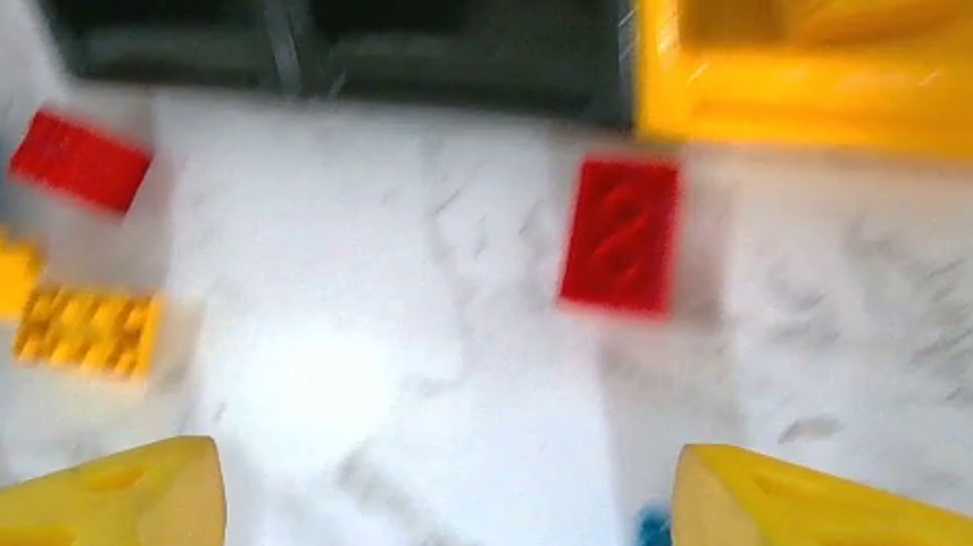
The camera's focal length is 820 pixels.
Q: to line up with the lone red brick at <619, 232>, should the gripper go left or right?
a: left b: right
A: b
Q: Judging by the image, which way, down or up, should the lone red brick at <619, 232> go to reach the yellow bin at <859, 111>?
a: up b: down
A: a
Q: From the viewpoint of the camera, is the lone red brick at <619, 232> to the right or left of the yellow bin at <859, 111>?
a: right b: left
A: b
